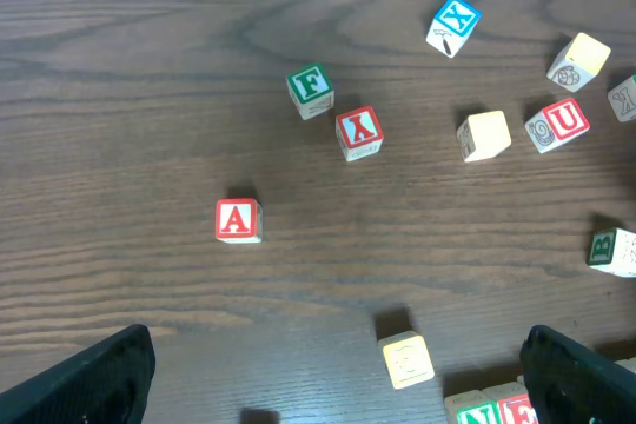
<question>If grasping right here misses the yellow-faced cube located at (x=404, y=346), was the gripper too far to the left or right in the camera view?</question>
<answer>left</answer>
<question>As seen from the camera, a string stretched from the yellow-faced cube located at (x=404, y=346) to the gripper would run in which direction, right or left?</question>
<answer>left</answer>
